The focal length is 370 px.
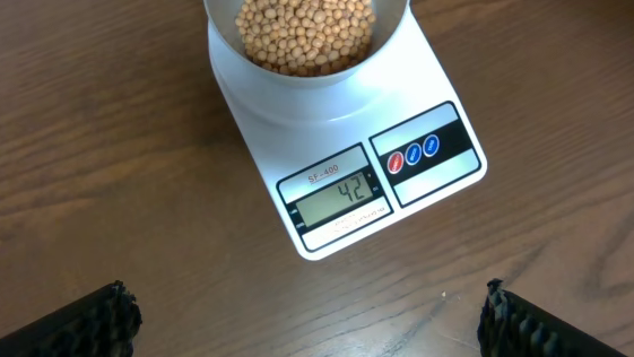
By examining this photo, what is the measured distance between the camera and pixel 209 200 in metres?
0.272

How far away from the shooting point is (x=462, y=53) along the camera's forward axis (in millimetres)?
294

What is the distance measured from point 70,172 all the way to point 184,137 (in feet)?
0.294

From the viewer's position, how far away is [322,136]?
0.846 feet

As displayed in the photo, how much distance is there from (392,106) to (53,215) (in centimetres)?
26.2

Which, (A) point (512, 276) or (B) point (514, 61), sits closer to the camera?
(A) point (512, 276)

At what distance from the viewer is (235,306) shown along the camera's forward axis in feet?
0.860

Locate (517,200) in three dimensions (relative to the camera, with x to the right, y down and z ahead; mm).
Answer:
(151, 17, 278)

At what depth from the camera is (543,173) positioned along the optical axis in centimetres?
28.2

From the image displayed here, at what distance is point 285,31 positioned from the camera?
0.235 meters

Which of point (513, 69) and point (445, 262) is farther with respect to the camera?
point (513, 69)

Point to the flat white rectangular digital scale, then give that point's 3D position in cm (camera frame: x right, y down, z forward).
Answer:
(258, 112), at (-4.0, -4.5, 24.9)

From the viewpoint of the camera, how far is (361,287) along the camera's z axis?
0.874ft

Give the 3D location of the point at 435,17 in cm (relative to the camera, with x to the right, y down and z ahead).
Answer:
(9.6, -13.0, 29.8)

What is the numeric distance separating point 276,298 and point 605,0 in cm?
35.7

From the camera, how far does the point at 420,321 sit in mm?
264

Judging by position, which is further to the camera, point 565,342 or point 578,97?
point 578,97

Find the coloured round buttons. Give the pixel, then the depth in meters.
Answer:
(415, 153), 0.263 meters

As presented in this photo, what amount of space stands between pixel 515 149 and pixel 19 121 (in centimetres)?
38.3
